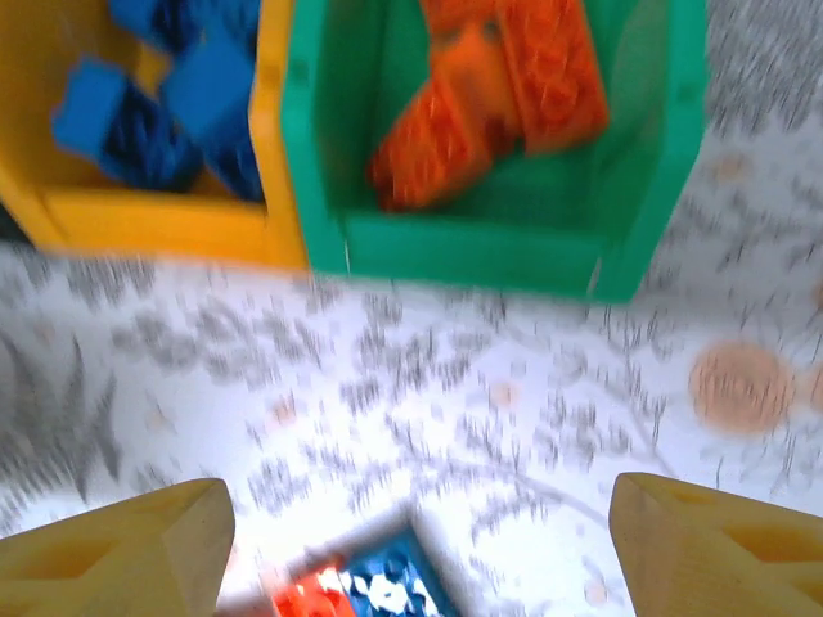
### I need to line up with the green bin @ (476, 251). How far sideways?
right: 2.1 cm

### From the wrist camera's point of view, how high or low is the green bin @ (476, 251) relative to the gripper's aim?
up: 1.4 cm

### how far in front of the tool tip is the green bin @ (476, 251), along the approach
10.1 cm

